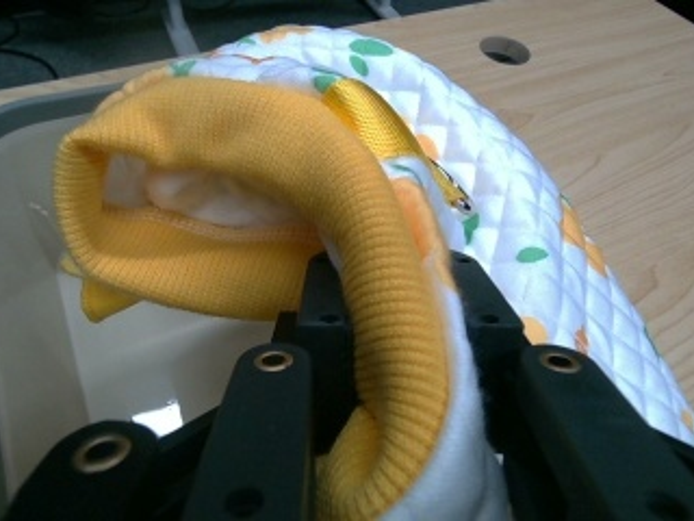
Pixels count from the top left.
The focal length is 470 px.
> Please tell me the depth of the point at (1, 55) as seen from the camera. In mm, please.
1376 mm.
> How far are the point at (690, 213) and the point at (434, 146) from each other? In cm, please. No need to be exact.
30 cm.
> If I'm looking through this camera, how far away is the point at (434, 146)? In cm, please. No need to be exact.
15 cm.
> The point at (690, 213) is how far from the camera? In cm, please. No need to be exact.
34 cm.
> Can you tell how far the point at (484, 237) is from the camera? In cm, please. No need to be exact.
13 cm.
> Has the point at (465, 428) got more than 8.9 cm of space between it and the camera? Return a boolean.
False
